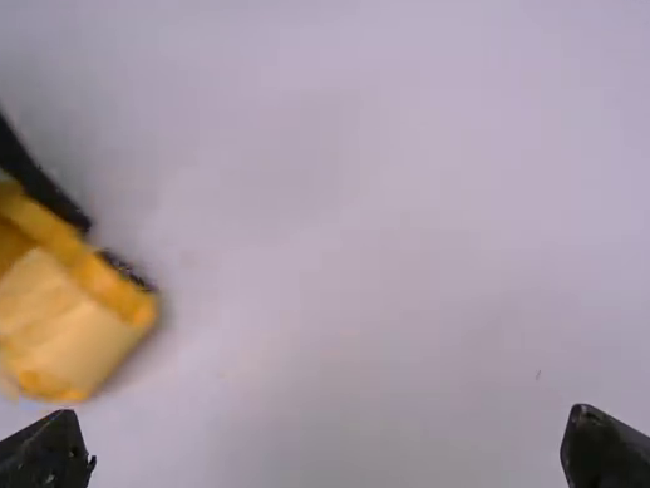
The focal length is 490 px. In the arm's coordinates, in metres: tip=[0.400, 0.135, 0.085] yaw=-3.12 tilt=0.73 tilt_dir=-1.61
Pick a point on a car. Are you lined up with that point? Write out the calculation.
Car: at (63, 326)
Spot straight below the gripper: (312, 413)
Gap right in the picture ≈ -0.094 m
Gap up in the picture ≈ 0.034 m
Picture right, in the arm's axes = (cos(yaw), sin(yaw)) = (cos(-3.12), sin(-3.12)) = (-1.000, -0.022)
Picture up, in the arm's axes = (-sin(yaw), cos(yaw)) = (0.022, -1.000)
Move = gap right × picture right + gap up × picture up = -0.094 × (-1.000, -0.022) + 0.034 × (0.022, -1.000) = (0.095, -0.032) m
New position = tip + move = (0.400, 0.135) + (0.095, -0.032) = (0.495, 0.103) m
Distance to move = √(0.095² + (-0.032)²) = 0.100 m
Lined up (within 0.02 m)? 0.100 ≥ 0.02, so no
